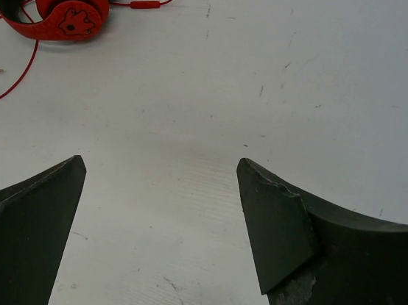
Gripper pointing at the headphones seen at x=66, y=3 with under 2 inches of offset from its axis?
No
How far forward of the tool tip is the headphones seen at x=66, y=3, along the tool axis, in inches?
About 9.6 inches
